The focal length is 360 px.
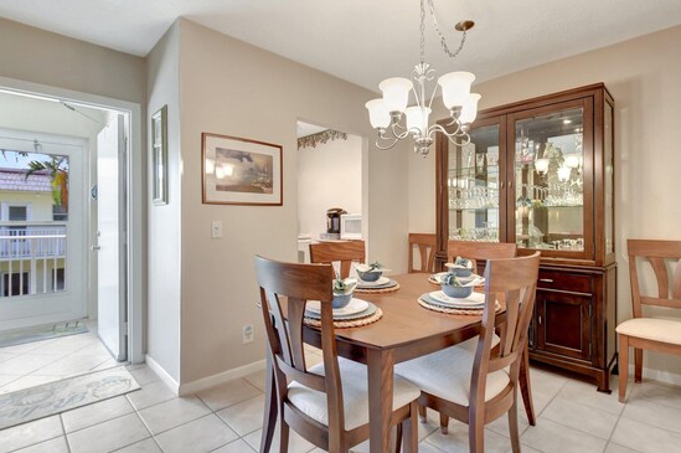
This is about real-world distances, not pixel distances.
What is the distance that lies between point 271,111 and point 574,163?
89.9 inches

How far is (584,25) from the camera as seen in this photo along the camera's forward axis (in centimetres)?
235

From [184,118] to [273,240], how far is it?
107cm

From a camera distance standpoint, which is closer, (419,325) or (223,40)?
(419,325)

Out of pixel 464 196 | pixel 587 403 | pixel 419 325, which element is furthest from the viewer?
pixel 464 196

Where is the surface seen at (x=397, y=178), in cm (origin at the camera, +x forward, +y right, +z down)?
(393, 64, -54)

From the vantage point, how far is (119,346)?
114 inches

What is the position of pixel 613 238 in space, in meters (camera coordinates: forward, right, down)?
(2.61, 2.03, 0.09)

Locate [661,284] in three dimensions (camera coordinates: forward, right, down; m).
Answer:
(2.38, 2.18, 0.39)

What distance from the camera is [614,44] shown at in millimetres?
2583

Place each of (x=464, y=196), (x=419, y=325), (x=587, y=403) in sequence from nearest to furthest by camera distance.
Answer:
(x=419, y=325), (x=587, y=403), (x=464, y=196)

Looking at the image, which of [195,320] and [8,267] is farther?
[8,267]

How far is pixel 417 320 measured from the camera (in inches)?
55.4

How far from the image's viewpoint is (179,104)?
232cm

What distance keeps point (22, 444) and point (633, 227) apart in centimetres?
395

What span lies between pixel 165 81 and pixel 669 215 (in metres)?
3.62

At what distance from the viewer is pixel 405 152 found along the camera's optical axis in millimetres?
4034

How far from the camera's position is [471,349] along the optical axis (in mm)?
1734

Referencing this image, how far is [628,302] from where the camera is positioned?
2614 mm

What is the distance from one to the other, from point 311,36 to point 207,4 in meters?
0.71

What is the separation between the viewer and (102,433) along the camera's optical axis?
6.45ft

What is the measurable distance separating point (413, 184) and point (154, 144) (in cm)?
257

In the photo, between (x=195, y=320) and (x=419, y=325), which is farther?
(x=195, y=320)
